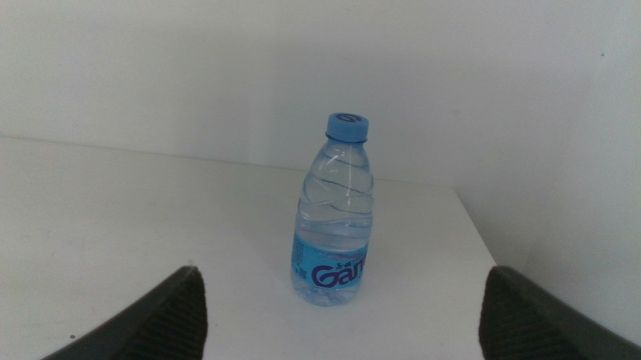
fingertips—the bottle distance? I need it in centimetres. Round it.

24 centimeters

